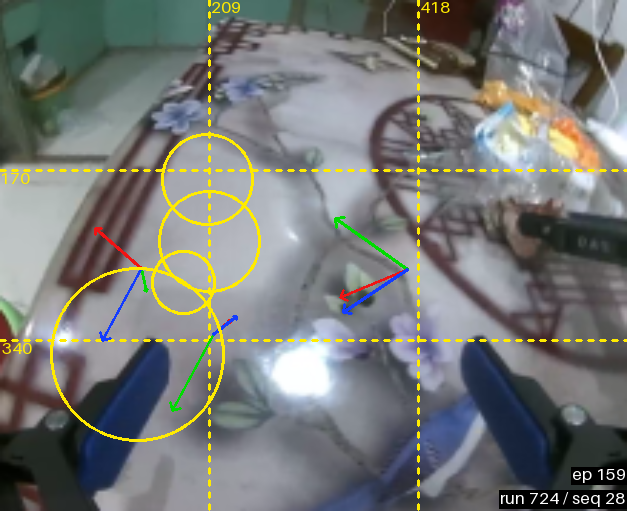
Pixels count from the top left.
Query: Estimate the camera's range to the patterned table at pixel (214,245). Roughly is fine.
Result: About 24 centimetres.
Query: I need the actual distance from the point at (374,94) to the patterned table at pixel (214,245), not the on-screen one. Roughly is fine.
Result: About 31 centimetres.
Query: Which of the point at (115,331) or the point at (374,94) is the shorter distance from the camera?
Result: The point at (115,331).
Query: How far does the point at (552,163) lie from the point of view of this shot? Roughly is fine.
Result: About 29 centimetres.
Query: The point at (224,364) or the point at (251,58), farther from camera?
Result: The point at (251,58).
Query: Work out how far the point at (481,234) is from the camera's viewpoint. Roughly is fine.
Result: About 28 centimetres.
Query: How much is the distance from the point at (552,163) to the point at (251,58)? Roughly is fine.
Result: About 40 centimetres.
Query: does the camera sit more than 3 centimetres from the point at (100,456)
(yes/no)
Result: Yes.
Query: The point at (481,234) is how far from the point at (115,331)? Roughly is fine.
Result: About 28 centimetres.
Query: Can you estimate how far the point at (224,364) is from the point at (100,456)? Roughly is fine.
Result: About 12 centimetres.
